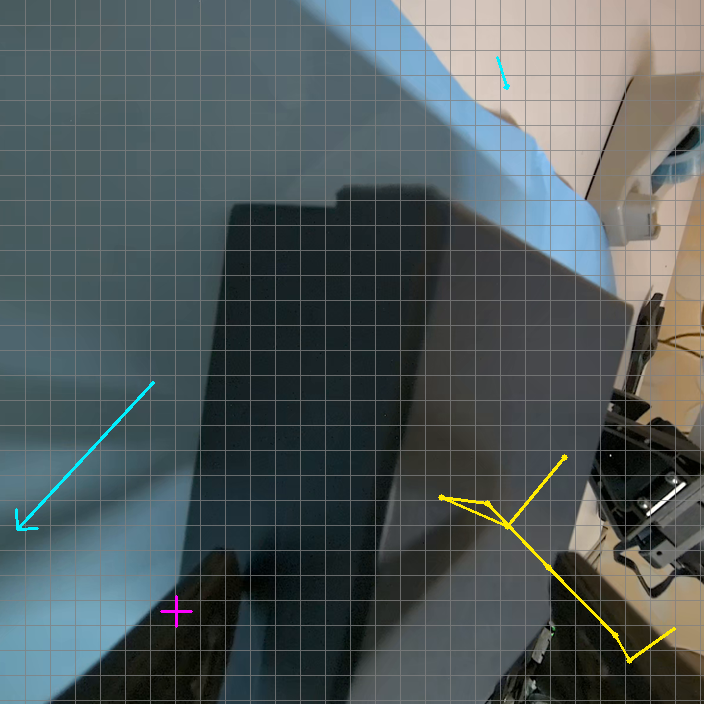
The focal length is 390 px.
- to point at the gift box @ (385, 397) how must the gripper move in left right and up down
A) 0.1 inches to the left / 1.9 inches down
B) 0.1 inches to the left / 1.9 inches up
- B
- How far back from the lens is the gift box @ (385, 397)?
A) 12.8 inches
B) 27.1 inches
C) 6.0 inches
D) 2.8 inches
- D
